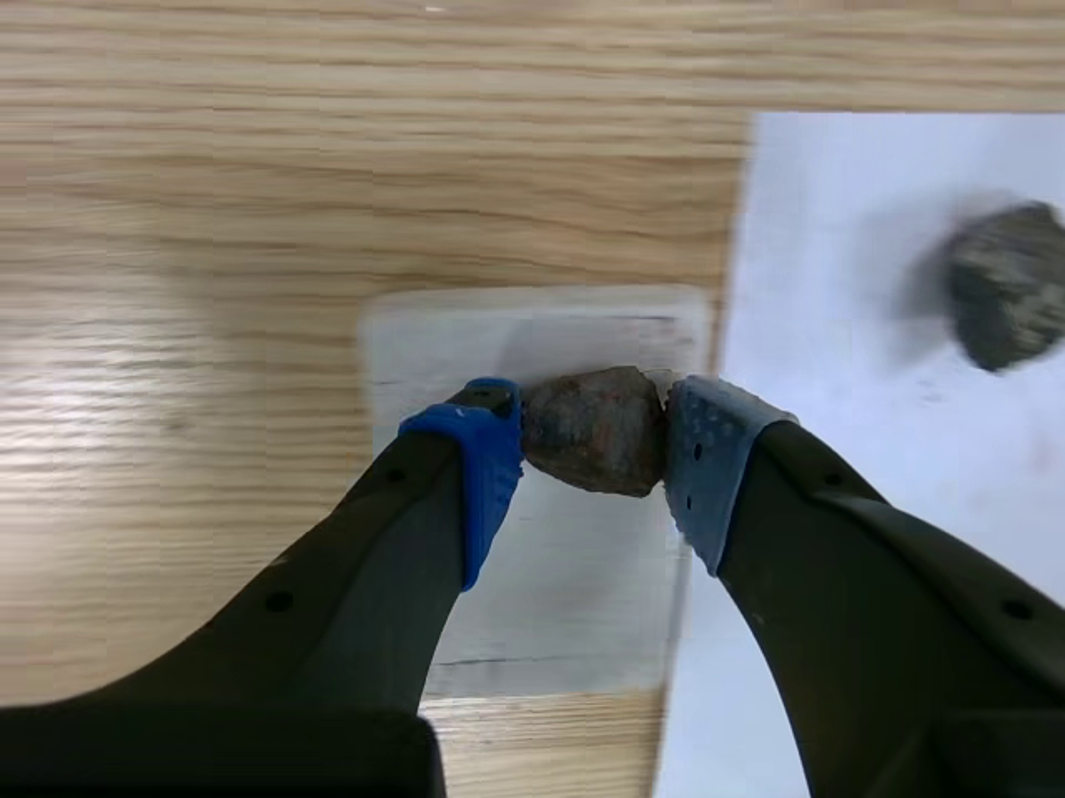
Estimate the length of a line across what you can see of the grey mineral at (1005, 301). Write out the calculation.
Actual span ≈ 2.9 cm
Edge pixels: (1005, 211), (1005, 368)
Apparent span = 368 - 211 = 157 px
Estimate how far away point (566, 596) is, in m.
0.146
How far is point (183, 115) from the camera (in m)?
0.106
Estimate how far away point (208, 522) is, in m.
0.146
